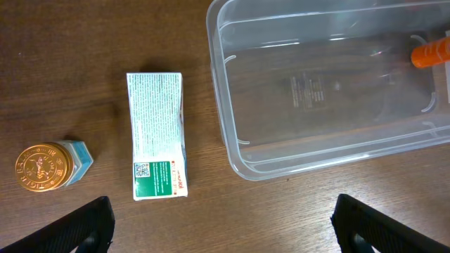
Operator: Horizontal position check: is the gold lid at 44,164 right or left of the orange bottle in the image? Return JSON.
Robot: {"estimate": "left"}
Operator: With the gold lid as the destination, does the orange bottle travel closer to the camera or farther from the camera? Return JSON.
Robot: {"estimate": "closer"}
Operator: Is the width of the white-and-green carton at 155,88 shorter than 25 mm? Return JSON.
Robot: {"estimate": false}
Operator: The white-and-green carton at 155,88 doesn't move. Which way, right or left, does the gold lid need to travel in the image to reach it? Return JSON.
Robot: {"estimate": "right"}
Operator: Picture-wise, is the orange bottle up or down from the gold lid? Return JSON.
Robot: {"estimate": "up"}
